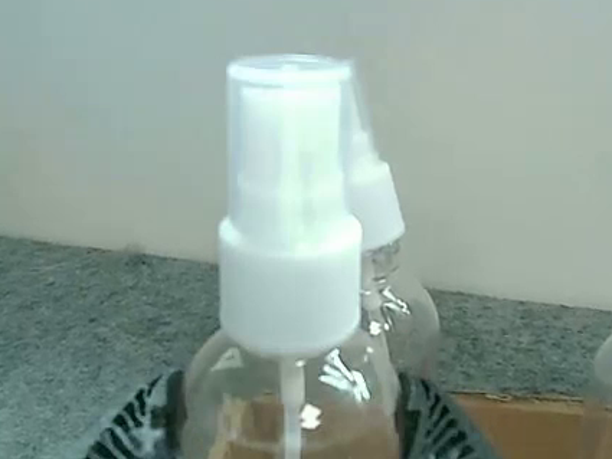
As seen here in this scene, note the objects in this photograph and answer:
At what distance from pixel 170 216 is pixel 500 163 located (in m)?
0.18

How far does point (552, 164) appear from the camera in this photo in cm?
29.3

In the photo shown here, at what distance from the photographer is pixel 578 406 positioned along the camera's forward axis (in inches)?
7.79

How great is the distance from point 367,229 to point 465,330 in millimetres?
172

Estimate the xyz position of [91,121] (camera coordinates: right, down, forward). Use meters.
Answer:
(-0.115, -0.058, 0.354)

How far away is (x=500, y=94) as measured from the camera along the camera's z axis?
287 mm

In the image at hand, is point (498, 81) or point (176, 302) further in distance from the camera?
point (176, 302)

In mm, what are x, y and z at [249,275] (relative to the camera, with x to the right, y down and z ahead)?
(-9, 7, 100)

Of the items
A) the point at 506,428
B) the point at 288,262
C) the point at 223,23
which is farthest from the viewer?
the point at 223,23

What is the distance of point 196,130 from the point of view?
0.34 meters

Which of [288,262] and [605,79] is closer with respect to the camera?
[288,262]

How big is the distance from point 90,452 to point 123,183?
0.940ft

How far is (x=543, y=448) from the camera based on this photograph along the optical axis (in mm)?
199

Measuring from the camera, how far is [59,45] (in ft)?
1.11

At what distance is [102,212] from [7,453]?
6.55 inches

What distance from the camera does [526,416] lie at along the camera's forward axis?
7.74 inches

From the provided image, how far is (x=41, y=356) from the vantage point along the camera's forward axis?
294 mm

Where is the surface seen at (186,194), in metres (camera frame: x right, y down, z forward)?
(-0.065, -0.019, 0.357)

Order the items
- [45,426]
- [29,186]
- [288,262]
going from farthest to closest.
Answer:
[29,186]
[45,426]
[288,262]

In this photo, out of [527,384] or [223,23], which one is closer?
[527,384]

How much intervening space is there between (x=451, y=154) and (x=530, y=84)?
45 millimetres

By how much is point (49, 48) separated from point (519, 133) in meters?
0.24

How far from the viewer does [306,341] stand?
102 millimetres
